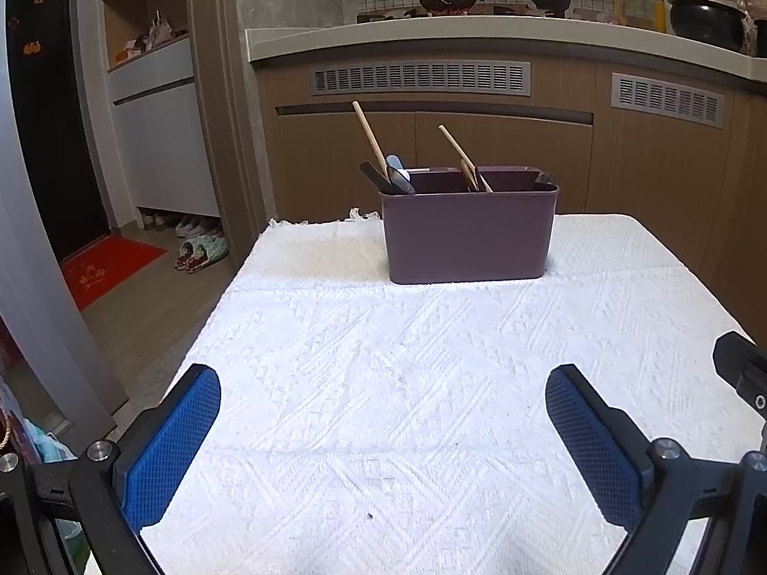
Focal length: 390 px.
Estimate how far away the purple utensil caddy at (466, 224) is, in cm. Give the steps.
True size ≈ 18.2 cm
Opposite edges: (384, 228), (553, 220)
Apparent size = √((553 − 384)² + (228 − 220)²) = 169 px
Depth = focal length × true size ÷ apparent size = 390 × 18.2 ÷ 169 = 42.0 cm
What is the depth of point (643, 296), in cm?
36.7
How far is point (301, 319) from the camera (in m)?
0.386
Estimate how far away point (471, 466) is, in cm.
22.8
